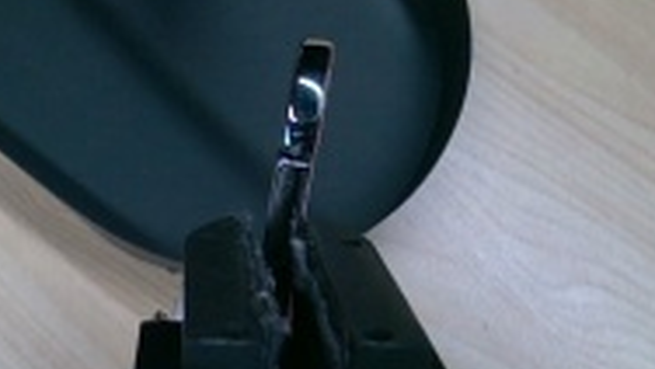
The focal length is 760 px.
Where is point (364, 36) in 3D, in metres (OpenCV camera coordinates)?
(0.012, -0.053, 0.284)

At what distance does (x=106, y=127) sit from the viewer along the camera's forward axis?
0.261m

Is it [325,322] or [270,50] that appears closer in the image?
[325,322]

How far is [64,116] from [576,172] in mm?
183

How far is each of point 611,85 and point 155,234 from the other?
0.174 meters

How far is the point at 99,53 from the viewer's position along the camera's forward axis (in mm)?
267

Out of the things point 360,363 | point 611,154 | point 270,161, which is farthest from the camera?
point 611,154

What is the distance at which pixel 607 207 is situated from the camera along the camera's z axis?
0.937ft

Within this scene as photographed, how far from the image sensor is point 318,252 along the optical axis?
0.096 m

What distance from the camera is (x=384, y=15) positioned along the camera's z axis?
0.287m

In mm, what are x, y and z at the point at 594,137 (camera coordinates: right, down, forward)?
(94, -16, 291)

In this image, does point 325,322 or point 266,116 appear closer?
point 325,322

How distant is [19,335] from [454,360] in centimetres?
14.8

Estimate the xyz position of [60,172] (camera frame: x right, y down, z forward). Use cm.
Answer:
(-9.2, -0.5, 25.4)

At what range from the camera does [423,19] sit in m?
0.288

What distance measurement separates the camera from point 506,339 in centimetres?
26.8

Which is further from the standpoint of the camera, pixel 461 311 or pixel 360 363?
pixel 461 311

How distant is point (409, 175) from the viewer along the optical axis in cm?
27.4

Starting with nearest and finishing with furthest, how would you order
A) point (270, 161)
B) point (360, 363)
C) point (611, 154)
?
1. point (360, 363)
2. point (270, 161)
3. point (611, 154)

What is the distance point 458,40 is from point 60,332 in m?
0.165

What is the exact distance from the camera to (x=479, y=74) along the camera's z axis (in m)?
0.290

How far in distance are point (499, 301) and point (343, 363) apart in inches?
7.94

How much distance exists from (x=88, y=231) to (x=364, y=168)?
0.323 feet
